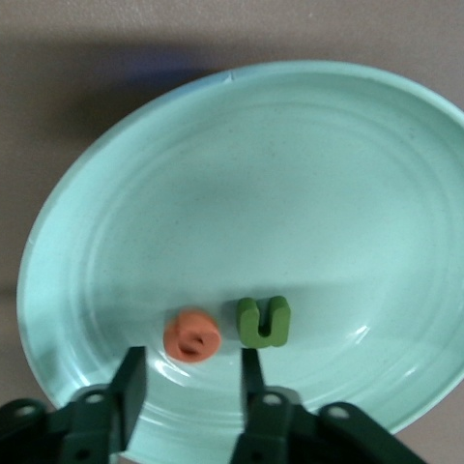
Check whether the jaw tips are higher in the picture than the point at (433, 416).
Yes.
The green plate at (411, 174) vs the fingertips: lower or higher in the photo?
Higher.
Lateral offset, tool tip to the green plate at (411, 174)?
3.4 in right.
